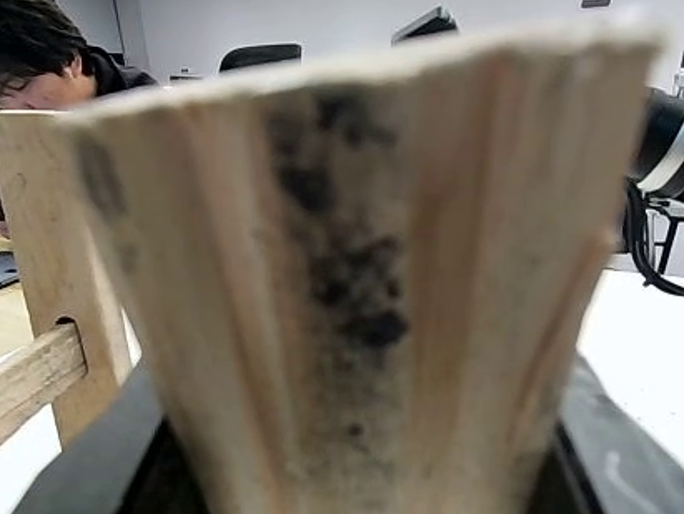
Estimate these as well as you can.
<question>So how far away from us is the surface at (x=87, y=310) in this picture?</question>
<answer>About 20.3 centimetres</answer>
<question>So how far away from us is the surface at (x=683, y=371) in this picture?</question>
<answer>About 42.6 centimetres</answer>
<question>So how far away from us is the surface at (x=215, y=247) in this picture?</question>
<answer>About 5.1 centimetres</answer>
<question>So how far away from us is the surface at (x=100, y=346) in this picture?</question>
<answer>About 20.2 centimetres</answer>
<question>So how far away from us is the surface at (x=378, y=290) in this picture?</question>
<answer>About 5.2 centimetres</answer>
